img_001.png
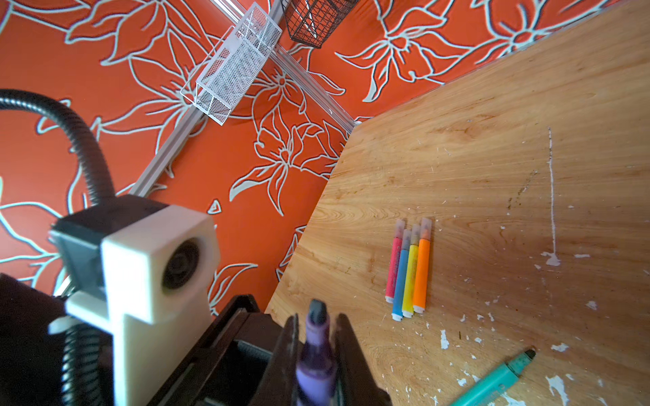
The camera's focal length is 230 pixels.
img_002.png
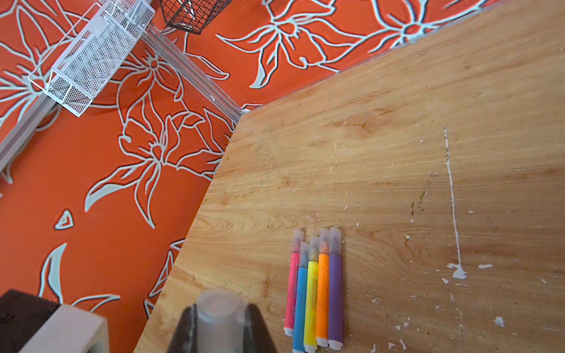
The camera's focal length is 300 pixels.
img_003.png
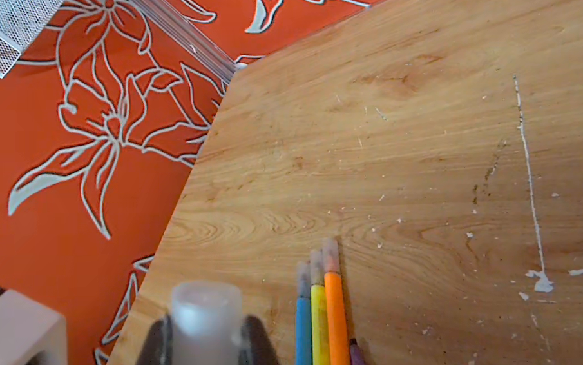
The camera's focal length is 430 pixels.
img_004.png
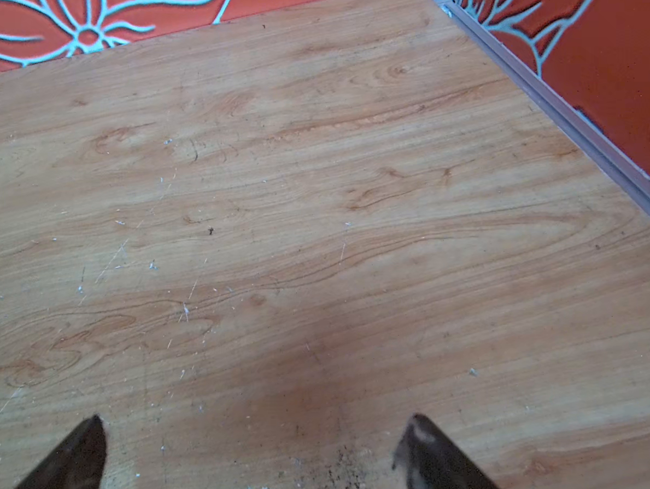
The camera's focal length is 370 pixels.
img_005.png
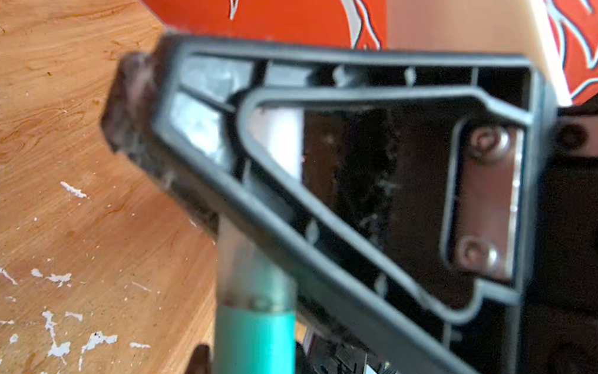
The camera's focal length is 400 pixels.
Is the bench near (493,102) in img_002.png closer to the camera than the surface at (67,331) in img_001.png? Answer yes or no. no
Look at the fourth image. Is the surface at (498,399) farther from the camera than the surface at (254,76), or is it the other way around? the surface at (254,76)
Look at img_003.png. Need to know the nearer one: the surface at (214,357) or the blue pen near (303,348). the surface at (214,357)
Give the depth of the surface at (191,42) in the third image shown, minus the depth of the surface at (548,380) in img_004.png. 624 mm
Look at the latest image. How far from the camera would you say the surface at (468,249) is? ~90 mm
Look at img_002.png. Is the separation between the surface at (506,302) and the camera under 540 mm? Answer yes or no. yes
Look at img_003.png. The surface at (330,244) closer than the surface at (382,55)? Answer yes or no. yes
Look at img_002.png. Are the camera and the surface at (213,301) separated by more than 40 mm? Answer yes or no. yes
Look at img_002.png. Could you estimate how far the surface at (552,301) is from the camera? ~280 mm
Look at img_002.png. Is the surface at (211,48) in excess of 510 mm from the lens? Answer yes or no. yes
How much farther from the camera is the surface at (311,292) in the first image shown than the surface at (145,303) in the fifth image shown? 147 mm
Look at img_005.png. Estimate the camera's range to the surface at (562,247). ~97 mm
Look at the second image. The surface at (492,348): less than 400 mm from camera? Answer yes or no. yes
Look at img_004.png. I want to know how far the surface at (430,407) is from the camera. ~211 mm
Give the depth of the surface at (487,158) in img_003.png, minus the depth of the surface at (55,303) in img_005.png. 85 mm
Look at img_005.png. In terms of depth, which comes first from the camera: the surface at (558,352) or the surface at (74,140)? the surface at (558,352)
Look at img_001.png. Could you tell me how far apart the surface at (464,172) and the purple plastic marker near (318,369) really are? ~397 mm
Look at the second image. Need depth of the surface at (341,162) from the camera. ~500 mm
